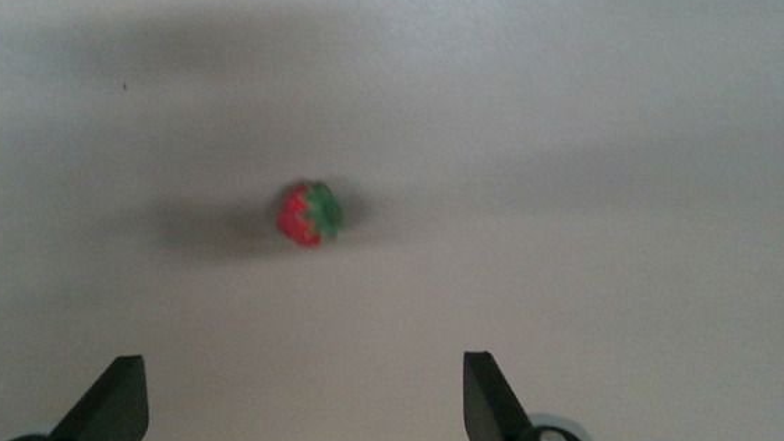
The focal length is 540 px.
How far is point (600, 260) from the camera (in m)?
0.30
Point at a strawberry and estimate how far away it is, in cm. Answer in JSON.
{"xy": [311, 215], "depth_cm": 27.0}
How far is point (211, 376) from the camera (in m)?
0.31
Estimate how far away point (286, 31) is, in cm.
26.2
